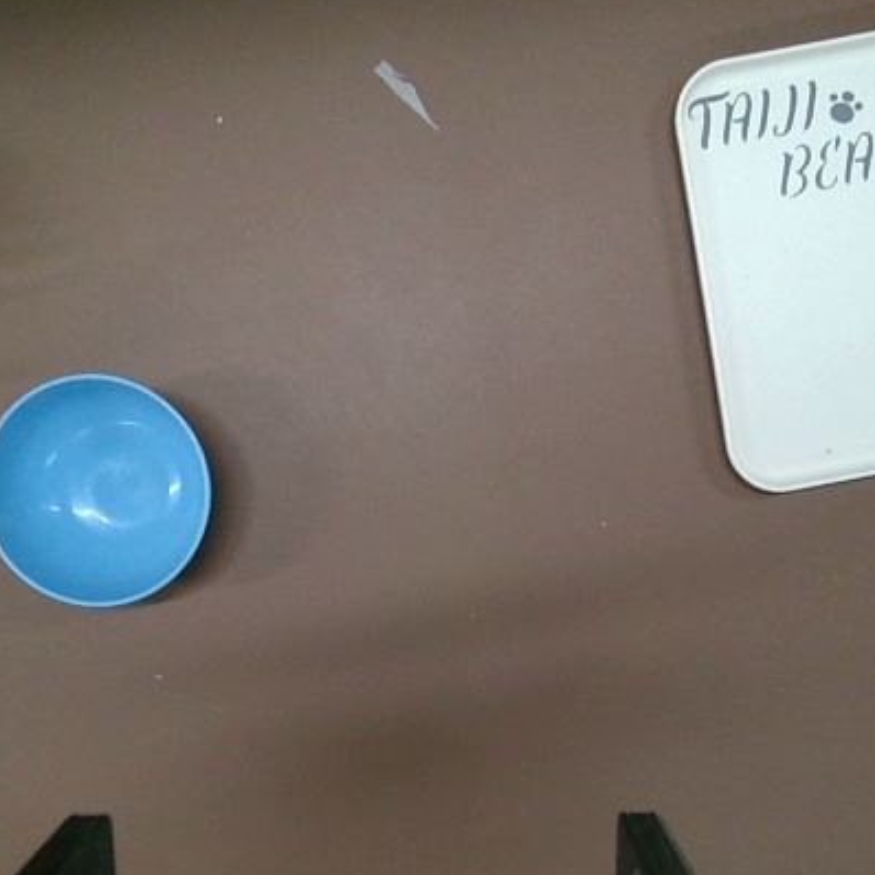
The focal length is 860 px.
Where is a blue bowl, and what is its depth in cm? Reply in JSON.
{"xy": [95, 478], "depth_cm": 52.3}
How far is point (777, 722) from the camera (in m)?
0.544
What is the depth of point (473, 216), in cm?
52.4
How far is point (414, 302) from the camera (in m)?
0.527
